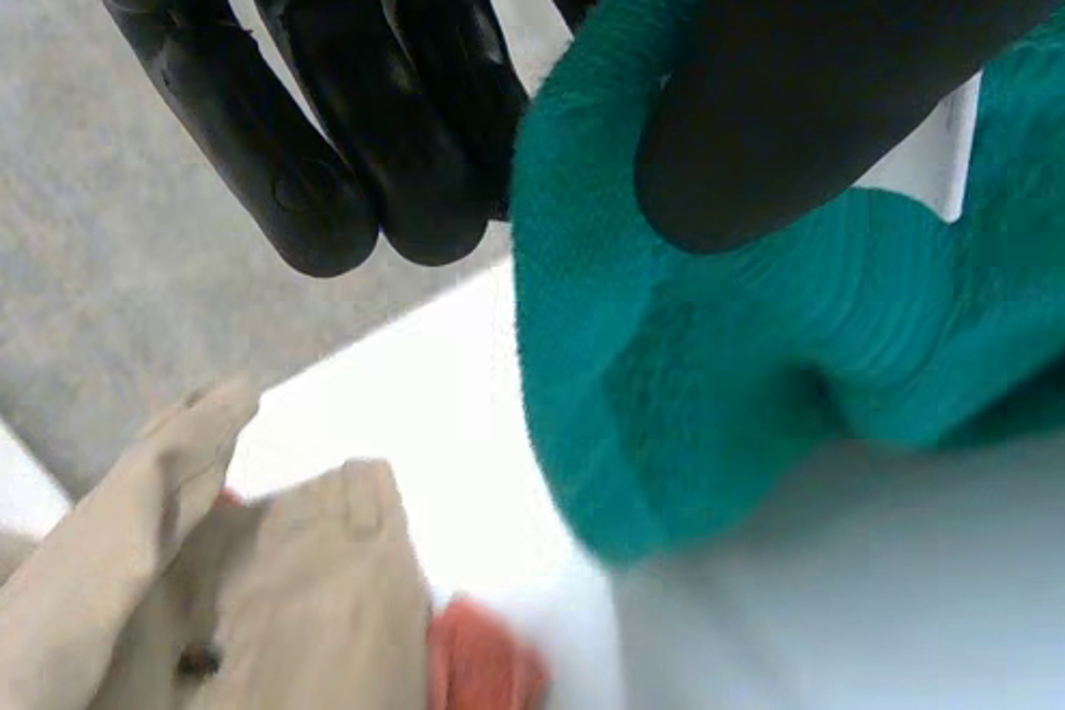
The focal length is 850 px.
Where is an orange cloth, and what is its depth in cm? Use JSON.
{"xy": [489, 680], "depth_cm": 29.6}
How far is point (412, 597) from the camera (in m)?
0.346
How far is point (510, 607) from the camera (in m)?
0.348
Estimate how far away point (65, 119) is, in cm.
58.2
